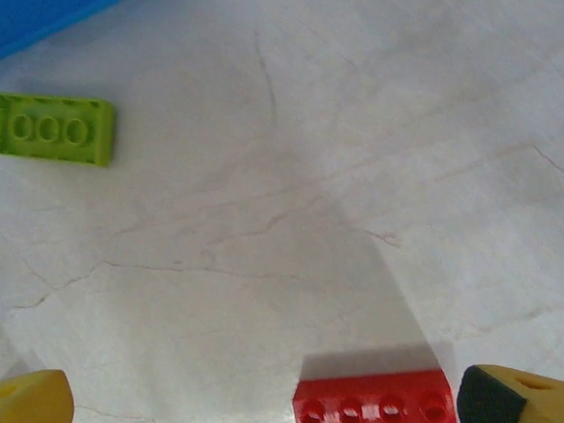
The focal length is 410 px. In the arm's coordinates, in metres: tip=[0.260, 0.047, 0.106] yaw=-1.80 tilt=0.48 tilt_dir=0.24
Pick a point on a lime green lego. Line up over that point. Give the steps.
Lime green lego: at (62, 129)
Spot straight below the gripper: (312, 306)
Error right in the picture ~ -0.122 m
Error up in the picture ~ 0.088 m
Picture right, in the arm's axes = (cos(yaw), sin(yaw)) = (cos(-1.80), sin(-1.80)) = (-0.227, -0.974)
Picture up, in the arm's axes = (-sin(yaw), cos(yaw)) = (0.974, -0.227)
Move = error right * picture right + error up * picture up = -0.122 * (-0.227, -0.974) + 0.088 * (0.974, -0.227) = (0.113, 0.099) m
New position = tip + move = (0.260, 0.047) + (0.113, 0.099) = (0.373, 0.146) m
Length of the move = sqrt(0.113**2 + 0.099**2) = 0.150 m
Already lined up (within 0.02 m)? 0.150 >= 0.02, so no
